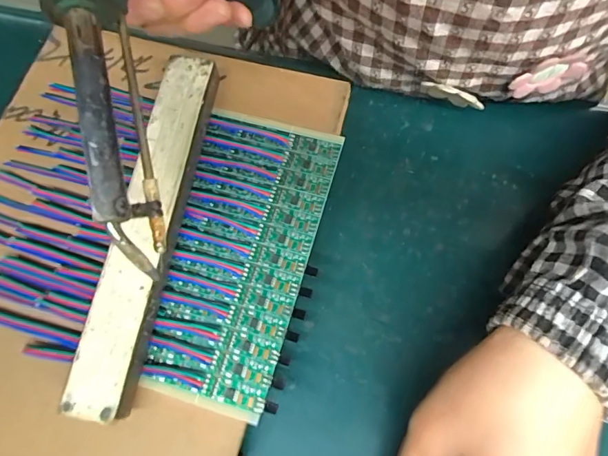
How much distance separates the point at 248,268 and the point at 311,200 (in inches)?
2.11

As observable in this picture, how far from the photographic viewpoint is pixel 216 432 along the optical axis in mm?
204

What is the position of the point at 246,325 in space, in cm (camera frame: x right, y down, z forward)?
(-3.1, 5.2, 21.9)

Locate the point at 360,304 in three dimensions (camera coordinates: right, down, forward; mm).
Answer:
(36, 48, 258)

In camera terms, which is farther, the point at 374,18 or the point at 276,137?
the point at 276,137

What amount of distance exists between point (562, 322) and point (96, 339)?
0.205m

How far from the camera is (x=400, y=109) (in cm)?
29.0

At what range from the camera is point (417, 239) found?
26.4 cm

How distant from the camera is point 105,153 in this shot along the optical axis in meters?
0.157

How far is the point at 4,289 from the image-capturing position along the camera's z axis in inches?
8.93

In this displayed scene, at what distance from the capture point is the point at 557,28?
0.188 metres

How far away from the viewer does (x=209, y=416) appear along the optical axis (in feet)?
0.677

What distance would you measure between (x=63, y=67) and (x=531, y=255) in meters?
0.315

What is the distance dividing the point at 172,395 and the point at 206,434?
26 millimetres

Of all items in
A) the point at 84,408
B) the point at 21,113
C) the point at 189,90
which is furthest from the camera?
the point at 21,113

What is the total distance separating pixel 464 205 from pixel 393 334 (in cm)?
9.8

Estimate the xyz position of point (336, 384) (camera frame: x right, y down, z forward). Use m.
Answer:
(0.019, 0.092, 0.242)

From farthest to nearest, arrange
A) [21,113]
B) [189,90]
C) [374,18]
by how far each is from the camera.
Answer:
[21,113] > [189,90] > [374,18]

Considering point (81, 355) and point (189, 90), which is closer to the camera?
point (81, 355)

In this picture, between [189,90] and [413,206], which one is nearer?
[189,90]

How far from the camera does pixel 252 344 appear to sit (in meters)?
0.215

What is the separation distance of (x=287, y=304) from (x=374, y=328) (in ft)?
0.209

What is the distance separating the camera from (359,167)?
283mm
